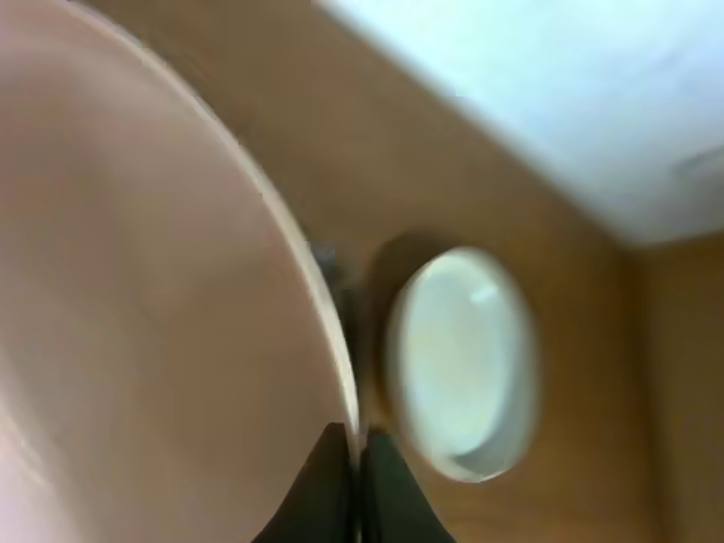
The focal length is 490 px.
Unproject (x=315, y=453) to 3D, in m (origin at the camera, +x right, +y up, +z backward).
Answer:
(-0.007, -0.029, -0.079)

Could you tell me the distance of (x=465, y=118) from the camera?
524mm

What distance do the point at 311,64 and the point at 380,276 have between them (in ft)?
0.583

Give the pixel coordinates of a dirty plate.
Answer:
[73,302]

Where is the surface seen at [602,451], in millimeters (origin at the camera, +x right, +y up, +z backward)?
(280, -210, -572)

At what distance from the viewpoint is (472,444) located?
1.365 feet

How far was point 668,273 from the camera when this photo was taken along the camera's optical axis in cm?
75.9

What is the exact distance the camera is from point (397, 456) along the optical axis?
3.10 inches

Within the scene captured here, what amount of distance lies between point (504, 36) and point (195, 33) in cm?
28.0

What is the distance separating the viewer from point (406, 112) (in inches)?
17.95

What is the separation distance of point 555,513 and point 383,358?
0.879 feet

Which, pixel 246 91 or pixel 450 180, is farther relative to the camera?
pixel 450 180

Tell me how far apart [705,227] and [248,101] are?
0.724m

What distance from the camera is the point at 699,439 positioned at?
26.76 inches

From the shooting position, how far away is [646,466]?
0.645 meters

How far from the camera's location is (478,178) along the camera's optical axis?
514 mm

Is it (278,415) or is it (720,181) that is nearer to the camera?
(278,415)

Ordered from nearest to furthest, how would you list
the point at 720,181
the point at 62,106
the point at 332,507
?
the point at 332,507 < the point at 62,106 < the point at 720,181
